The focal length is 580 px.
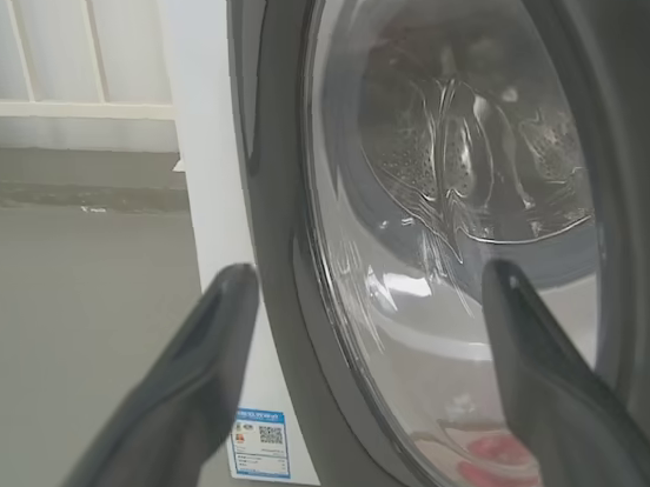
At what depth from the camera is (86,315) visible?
1156 millimetres

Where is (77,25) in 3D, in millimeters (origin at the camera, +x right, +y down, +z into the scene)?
(-645, -574, 1535)

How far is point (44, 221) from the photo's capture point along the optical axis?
5.194 feet

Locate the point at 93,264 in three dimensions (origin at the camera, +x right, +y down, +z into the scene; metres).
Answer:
(-0.519, 0.048, 1.350)

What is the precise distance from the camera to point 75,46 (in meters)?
1.564

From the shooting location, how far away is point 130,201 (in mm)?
1580

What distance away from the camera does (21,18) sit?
1549mm

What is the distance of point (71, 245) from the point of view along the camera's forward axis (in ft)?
4.719

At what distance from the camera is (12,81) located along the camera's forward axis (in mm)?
1651

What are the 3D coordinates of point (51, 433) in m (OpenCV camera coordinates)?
(-0.396, 0.279, 0.873)

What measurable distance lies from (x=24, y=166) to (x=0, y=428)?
1.022m

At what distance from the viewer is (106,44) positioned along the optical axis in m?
1.522

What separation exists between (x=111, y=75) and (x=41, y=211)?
1.396ft

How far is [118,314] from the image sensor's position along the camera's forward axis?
1.157 meters
